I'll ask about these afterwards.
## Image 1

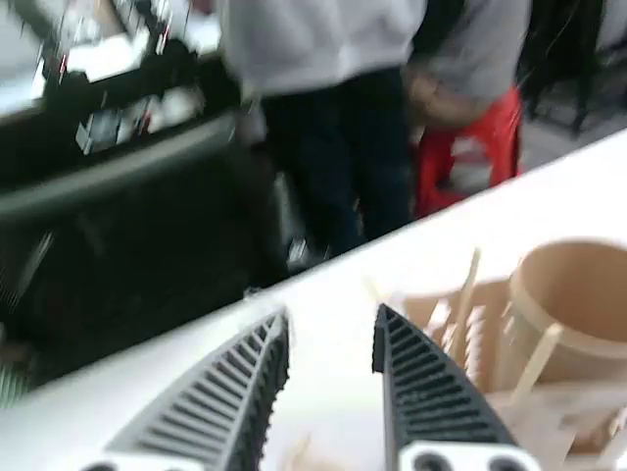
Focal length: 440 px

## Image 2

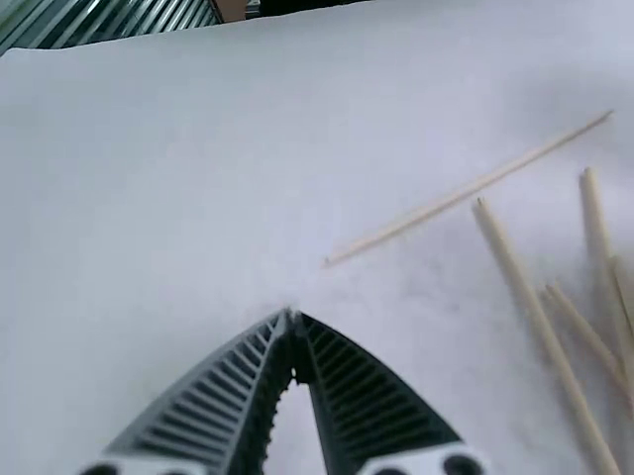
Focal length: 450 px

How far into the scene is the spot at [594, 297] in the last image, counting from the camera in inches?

Its depth is about 7.7 inches.

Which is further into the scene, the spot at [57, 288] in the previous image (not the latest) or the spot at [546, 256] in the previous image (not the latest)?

The spot at [57, 288] in the previous image (not the latest) is further away.

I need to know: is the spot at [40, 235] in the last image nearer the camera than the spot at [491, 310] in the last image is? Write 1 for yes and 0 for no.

0

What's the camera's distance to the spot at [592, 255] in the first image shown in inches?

I'd estimate 9.4 inches.

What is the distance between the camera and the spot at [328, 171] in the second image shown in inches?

Depth: 10.9 inches.

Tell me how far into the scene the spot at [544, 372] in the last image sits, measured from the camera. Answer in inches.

Depth: 7.2 inches.

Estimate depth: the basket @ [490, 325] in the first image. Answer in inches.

Looks like 10.3 inches.

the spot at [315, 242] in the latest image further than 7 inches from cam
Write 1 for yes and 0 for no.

1

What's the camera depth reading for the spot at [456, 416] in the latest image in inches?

Estimated at 7.1 inches.

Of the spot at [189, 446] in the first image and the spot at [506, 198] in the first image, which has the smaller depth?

The spot at [189, 446] in the first image is closer to the camera.

